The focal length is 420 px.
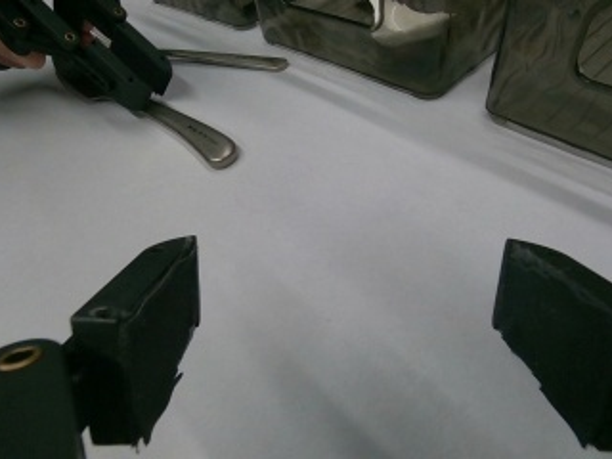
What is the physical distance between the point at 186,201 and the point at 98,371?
0.473 feet

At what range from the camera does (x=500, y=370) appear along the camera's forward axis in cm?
12.6

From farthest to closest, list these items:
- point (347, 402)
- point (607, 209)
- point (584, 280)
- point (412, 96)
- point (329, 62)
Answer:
1. point (329, 62)
2. point (412, 96)
3. point (607, 209)
4. point (347, 402)
5. point (584, 280)

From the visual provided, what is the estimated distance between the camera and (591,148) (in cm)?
17.3

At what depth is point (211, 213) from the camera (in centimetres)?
19.3

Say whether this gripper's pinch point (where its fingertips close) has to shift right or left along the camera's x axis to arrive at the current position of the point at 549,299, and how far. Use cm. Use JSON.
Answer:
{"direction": "right", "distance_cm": 3.8}

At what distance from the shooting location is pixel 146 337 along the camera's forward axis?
68mm

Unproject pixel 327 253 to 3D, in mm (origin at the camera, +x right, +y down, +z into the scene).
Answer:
(9, 9, 166)

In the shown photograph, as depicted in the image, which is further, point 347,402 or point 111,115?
point 111,115

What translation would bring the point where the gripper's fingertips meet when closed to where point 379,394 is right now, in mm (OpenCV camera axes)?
(14, 44, 15)

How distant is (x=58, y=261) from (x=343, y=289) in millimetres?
132

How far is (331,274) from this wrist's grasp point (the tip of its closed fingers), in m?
0.048

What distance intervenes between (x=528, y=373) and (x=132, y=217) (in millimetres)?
175

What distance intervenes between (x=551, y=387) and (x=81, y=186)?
22.8 cm

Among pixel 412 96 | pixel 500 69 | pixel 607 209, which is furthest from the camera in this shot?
pixel 412 96

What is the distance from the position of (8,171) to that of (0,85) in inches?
5.32

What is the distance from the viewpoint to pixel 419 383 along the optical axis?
0.417 ft

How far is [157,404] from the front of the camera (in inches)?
2.87

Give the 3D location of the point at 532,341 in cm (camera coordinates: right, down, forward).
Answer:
(4.6, 2.3, 8.4)

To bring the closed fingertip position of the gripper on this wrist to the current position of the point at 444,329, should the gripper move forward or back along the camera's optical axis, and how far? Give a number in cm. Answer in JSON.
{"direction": "forward", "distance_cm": 2.5}

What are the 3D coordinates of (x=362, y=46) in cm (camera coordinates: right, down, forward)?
(3.1, -10.2, 23.2)

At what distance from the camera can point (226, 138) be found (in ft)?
0.739

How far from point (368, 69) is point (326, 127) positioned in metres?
0.049

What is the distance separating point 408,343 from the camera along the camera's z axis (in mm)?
136

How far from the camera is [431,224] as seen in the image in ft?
0.547

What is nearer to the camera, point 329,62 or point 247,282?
point 247,282

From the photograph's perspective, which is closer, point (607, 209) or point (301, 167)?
point (607, 209)
